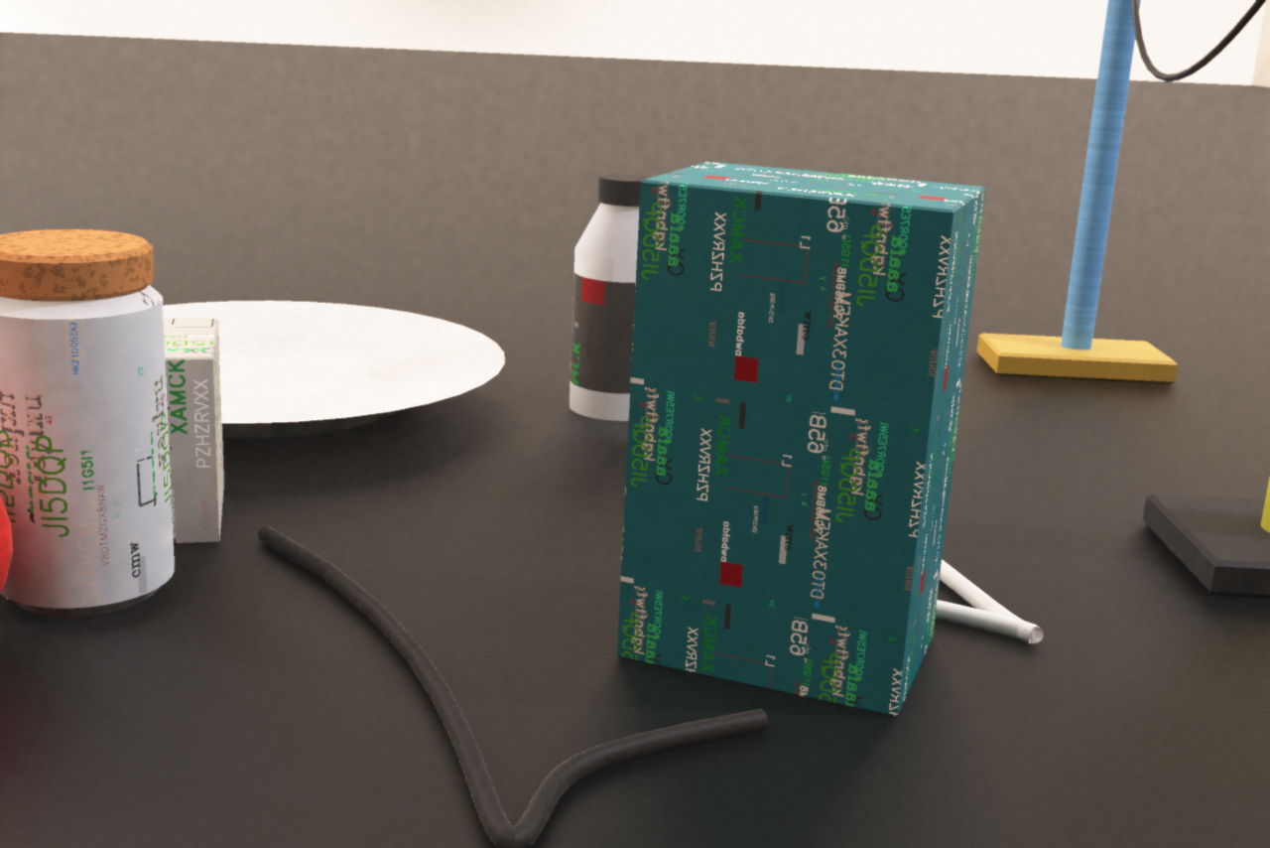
The distance from the camera to the box near (794, 425) comes out to 18 inches.
The z-distance from the camera to the jar near (83, 422) is 19 inches.
For point (510, 635) versus the bottle near (605, 302), closer to the camera is point (510, 635).
